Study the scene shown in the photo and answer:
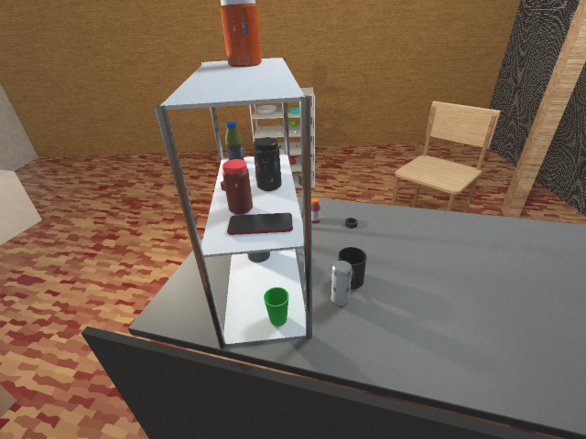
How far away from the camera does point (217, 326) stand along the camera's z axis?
2.520ft

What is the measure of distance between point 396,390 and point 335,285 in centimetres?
28.6

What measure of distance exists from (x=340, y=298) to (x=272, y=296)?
0.194 meters

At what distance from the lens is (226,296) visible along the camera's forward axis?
38.06 inches

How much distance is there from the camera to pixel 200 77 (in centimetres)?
69.7

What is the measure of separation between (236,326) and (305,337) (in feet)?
0.625

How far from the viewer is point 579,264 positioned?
102.3 cm

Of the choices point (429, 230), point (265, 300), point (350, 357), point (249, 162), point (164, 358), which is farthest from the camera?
point (429, 230)

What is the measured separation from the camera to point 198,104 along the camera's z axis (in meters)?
0.493

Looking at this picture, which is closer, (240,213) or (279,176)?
(240,213)

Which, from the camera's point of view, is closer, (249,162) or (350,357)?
(350,357)

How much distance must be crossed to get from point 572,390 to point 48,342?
2156 millimetres

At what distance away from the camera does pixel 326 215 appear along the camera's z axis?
1.326m

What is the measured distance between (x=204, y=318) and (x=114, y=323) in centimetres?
116.5

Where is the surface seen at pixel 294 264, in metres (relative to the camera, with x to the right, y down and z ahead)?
(0.005, 0.153, 1.066)

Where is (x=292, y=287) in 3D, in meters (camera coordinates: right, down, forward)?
(-0.001, 0.211, 0.979)

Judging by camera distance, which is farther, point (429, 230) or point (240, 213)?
point (429, 230)

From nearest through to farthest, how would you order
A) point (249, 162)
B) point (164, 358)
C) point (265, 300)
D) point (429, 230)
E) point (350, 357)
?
point (164, 358) → point (350, 357) → point (265, 300) → point (249, 162) → point (429, 230)

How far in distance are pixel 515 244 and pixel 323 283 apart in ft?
2.339

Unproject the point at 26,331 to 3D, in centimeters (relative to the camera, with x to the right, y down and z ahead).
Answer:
(-146.1, 61.4, 173.0)

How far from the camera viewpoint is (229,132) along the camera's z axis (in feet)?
3.041

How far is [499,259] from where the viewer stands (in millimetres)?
1059

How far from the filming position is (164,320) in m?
0.900
